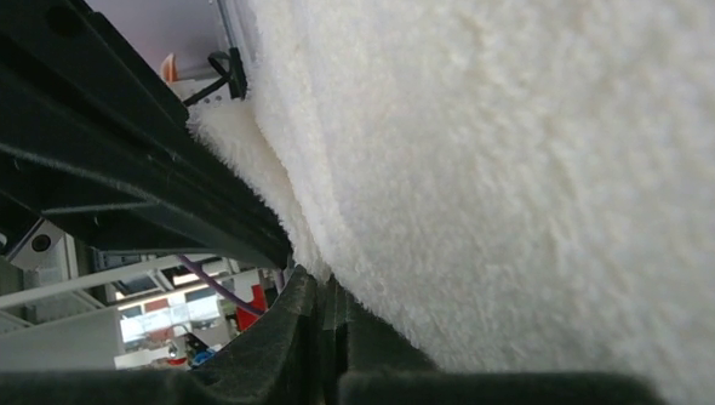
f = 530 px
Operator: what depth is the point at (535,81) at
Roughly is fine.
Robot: ~55mm
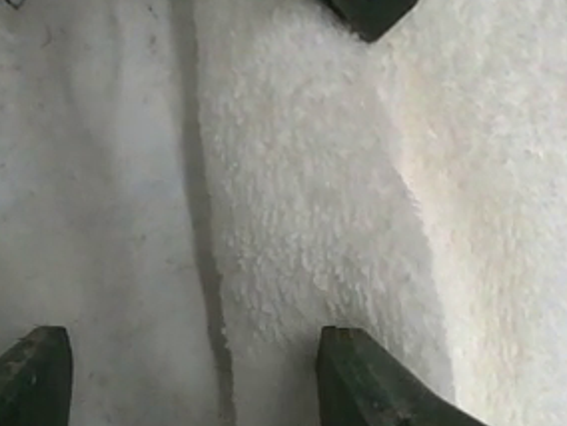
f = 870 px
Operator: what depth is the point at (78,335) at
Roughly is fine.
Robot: ~153mm
